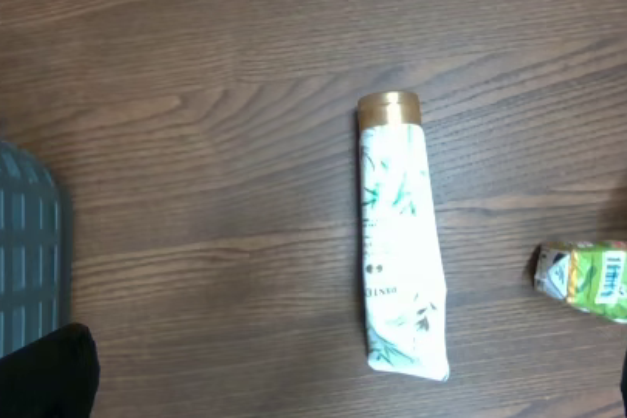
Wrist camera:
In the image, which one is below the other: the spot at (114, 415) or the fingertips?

the spot at (114, 415)

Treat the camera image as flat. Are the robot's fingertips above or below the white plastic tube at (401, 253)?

below

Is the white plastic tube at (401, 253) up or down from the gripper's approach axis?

down

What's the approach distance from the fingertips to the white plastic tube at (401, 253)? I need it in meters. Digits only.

0.225

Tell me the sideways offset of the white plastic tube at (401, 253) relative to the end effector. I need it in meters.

right 0.036

